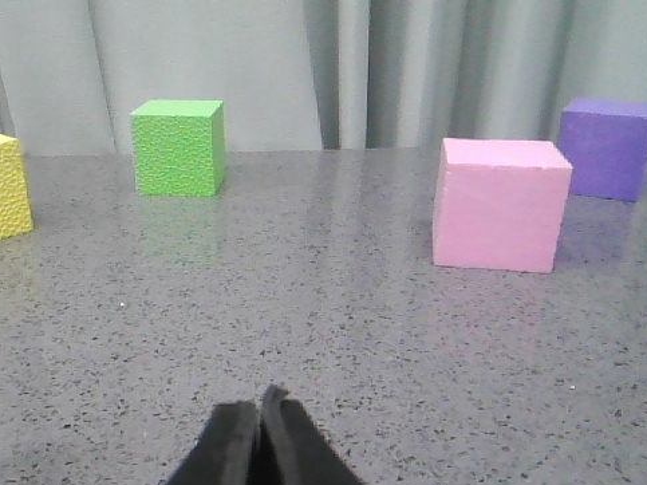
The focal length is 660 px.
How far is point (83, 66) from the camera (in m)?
0.580
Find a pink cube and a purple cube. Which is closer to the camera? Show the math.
Pink cube: pixel (501, 193), depth ≈ 35.1 cm
Purple cube: pixel (606, 134), depth ≈ 46.7 cm
Compare the depths: 35.1 < 46.7
Closer: pink cube
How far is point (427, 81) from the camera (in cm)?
62.7
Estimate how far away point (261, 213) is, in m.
0.462
